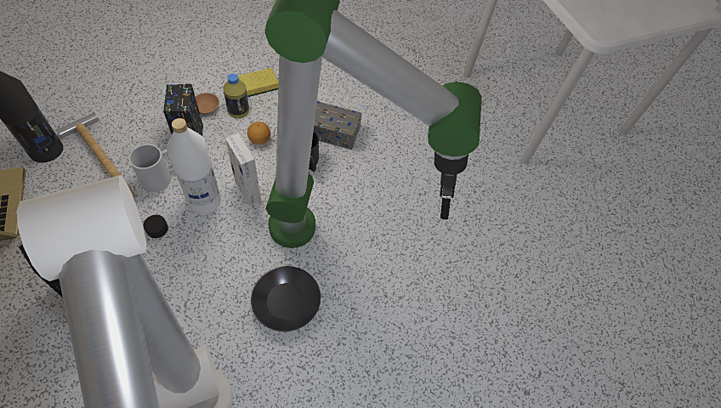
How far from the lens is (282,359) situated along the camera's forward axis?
45.49 inches

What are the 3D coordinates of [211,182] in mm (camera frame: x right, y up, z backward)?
(-374, 54, -1260)

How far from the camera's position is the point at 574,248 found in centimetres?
137.8

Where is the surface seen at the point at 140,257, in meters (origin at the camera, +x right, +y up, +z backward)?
(-0.281, -0.069, -0.643)

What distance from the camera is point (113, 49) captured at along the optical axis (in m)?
1.635

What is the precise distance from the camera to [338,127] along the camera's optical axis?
1.452 meters

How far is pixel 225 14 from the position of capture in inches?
69.69

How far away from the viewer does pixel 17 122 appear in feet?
4.092

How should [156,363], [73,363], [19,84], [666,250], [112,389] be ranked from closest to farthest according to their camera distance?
[112,389], [156,363], [73,363], [19,84], [666,250]

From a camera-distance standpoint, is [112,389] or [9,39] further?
[9,39]

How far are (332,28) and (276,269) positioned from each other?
67.2cm

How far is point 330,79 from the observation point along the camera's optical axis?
1.644 meters

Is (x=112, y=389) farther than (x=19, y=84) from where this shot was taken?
No

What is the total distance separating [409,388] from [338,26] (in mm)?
800

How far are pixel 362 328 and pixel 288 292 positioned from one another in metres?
0.201

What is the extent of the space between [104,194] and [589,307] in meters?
1.173

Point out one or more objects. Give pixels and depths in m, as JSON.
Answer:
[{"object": "cap", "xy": [156, 226], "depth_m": 1.276}, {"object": "bottle", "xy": [193, 168], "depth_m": 1.173}, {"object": "box", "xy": [243, 168], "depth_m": 1.224}, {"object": "hammer", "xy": [91, 143], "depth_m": 1.400}]

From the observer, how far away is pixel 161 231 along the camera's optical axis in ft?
4.185
